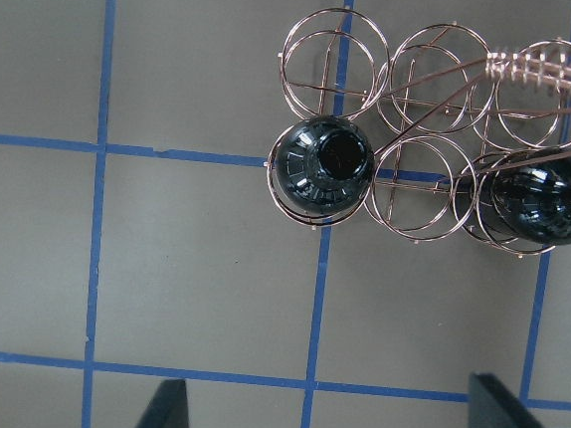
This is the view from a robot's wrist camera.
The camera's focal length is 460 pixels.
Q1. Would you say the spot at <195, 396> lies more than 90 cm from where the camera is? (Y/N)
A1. N

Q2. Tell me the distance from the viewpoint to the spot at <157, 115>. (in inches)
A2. Roughly 19.0 in from the viewpoint.

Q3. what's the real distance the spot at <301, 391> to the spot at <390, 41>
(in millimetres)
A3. Close to 388 mm.

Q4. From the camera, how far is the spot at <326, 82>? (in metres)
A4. Looks like 0.479 m.

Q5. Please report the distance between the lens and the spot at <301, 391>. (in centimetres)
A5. The depth is 51.1 cm.

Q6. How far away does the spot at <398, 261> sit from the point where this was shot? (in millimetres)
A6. The depth is 495 mm.

